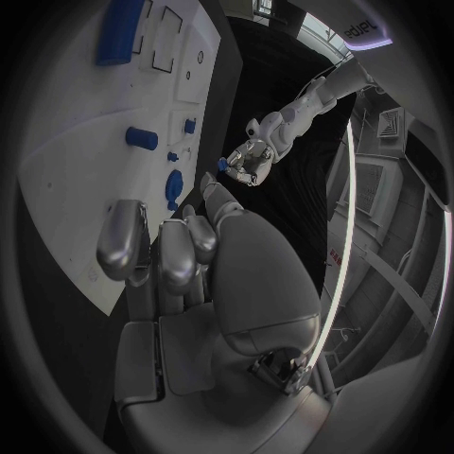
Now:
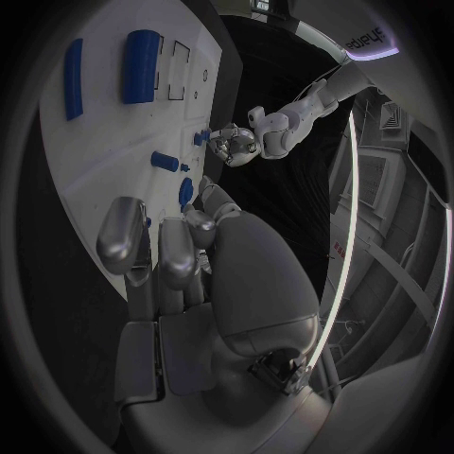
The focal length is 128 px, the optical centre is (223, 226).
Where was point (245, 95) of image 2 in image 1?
[244, 95]
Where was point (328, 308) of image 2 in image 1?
[324, 315]
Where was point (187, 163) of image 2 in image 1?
[176, 152]
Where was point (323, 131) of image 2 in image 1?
[321, 137]
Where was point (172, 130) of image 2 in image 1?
[158, 109]
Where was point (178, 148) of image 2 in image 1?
[165, 132]
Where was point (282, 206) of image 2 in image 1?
[279, 210]
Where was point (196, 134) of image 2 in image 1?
[187, 121]
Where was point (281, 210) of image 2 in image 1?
[278, 214]
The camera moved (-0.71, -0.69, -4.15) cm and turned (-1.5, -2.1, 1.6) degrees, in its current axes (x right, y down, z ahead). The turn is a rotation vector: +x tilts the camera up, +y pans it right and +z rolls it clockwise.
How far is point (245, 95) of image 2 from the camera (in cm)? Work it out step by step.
Match in image 1: (244, 95)
Lens distortion: too large to triangulate
Depth ~ 90.6 cm
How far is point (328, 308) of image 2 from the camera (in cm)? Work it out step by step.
Match in image 1: (324, 315)
Lens distortion: too large to triangulate
Depth ~ 179.8 cm
